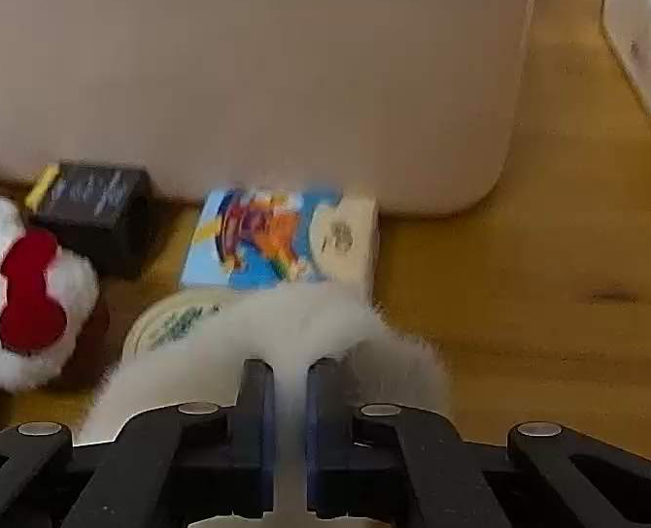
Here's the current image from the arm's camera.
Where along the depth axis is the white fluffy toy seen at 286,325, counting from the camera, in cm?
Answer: approx. 14.6cm
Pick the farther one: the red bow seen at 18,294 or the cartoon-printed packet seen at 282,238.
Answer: the cartoon-printed packet
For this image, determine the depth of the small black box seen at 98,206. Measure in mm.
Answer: approx. 260mm
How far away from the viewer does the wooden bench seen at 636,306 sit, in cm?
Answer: approx. 25.4cm
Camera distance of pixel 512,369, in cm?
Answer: approx. 24.2cm
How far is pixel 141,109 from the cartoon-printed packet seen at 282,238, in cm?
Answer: approx. 6.9cm
